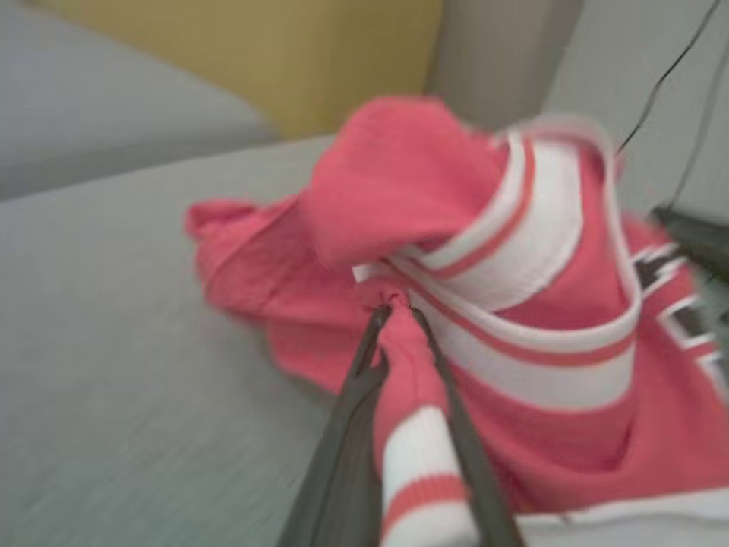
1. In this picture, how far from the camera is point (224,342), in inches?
About 6.6 inches.
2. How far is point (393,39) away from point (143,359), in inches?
Around 27.2 inches.
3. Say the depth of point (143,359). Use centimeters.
About 15.5 centimeters from the camera.
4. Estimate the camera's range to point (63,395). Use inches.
Roughly 5.4 inches.
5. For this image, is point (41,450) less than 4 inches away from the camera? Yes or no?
no
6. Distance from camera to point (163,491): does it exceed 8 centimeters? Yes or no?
yes
